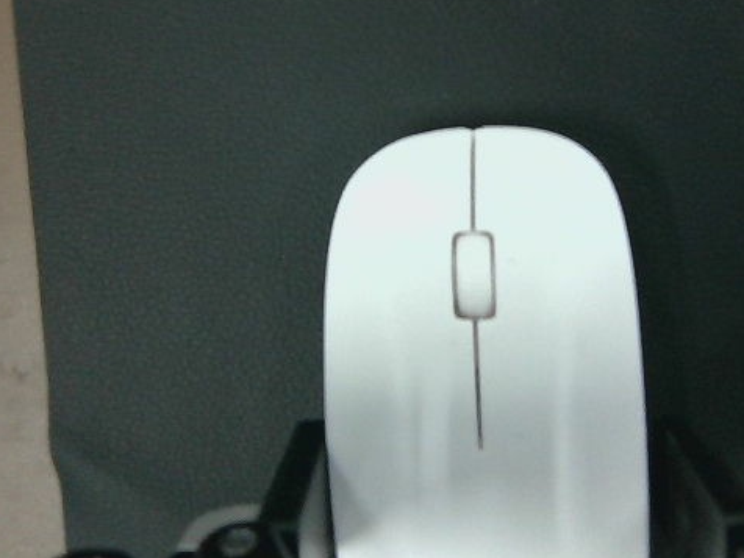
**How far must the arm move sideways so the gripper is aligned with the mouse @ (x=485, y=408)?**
Left: 0.3 cm

